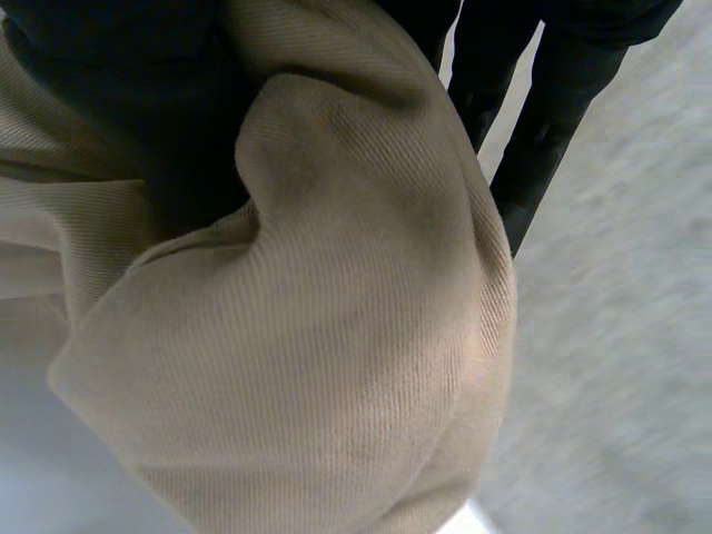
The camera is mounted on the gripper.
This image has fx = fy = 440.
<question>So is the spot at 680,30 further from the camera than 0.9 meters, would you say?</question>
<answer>no</answer>
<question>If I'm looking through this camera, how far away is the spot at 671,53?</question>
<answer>approximately 0.521 meters</answer>
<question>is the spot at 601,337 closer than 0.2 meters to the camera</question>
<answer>no</answer>
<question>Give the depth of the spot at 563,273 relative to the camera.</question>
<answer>approximately 0.526 meters</answer>
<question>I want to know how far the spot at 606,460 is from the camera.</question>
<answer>approximately 0.475 meters</answer>
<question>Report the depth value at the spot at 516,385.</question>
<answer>approximately 0.524 meters</answer>
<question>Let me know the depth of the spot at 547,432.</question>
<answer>approximately 0.503 meters</answer>
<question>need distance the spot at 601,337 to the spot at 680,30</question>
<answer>approximately 0.381 meters</answer>
